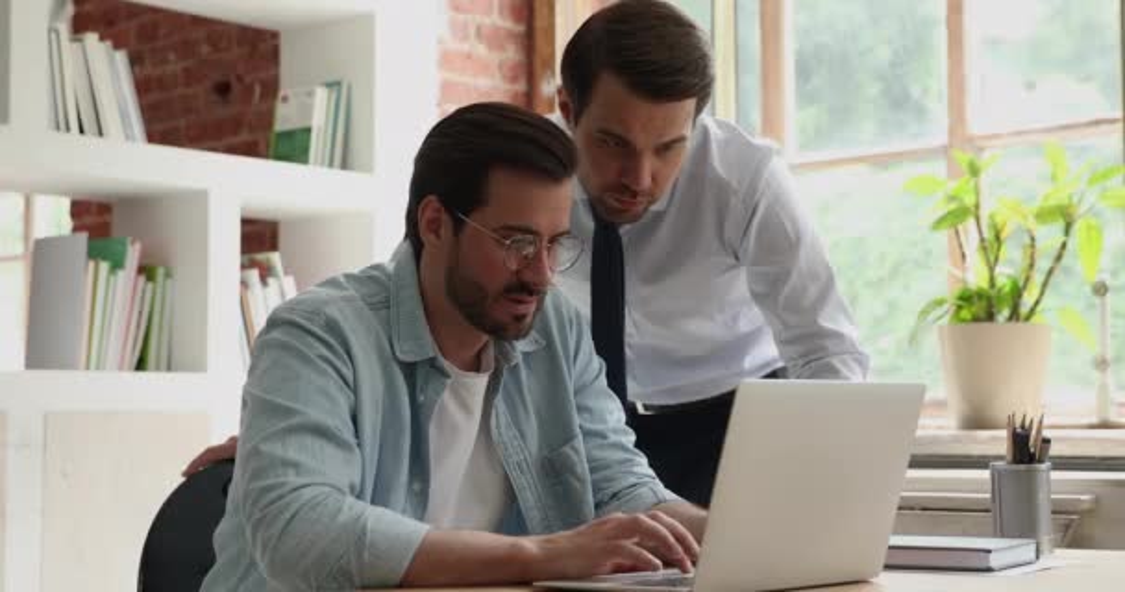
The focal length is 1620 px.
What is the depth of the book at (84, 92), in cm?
368.0
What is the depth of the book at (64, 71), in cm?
362.1
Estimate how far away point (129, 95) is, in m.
3.779
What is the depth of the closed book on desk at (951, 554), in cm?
171.9
